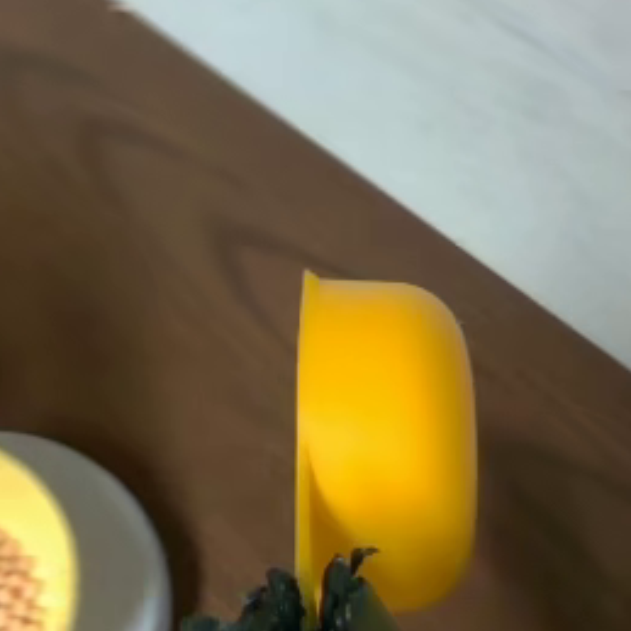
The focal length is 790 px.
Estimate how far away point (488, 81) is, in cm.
41.4
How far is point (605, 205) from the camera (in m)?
0.417
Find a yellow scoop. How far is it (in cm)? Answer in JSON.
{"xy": [383, 420], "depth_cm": 12.3}
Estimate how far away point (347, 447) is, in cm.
12.2
